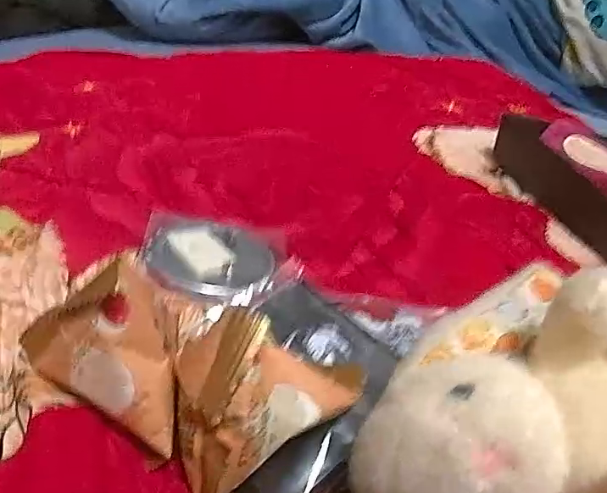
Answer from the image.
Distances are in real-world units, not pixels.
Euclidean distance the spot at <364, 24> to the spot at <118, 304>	611 millimeters
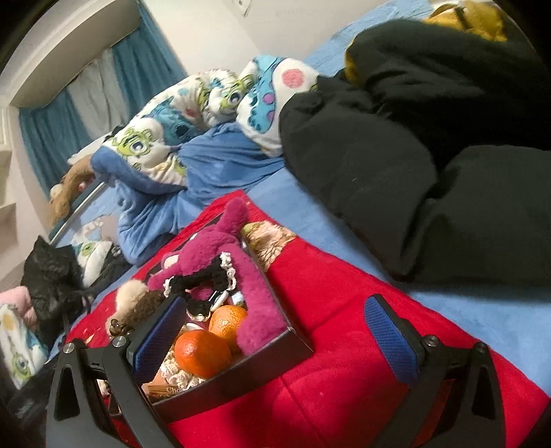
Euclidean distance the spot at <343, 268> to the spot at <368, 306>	77 millimeters
